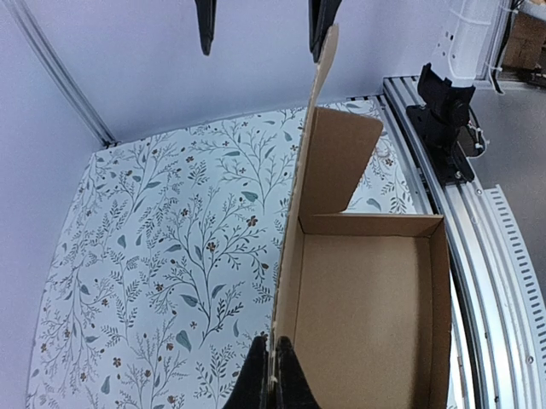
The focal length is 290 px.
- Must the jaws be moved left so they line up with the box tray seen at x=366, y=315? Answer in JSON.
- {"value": false}
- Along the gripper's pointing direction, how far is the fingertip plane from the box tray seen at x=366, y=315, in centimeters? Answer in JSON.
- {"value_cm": 18}
